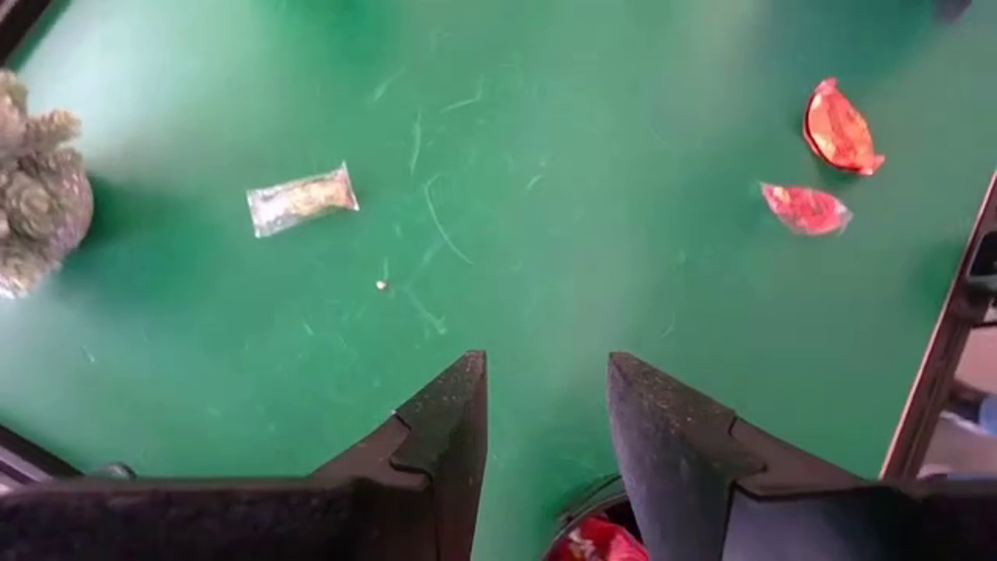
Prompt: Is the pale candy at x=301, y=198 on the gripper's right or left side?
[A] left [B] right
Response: A

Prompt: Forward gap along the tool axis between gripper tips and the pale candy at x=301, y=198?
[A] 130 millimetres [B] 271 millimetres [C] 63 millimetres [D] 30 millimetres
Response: B

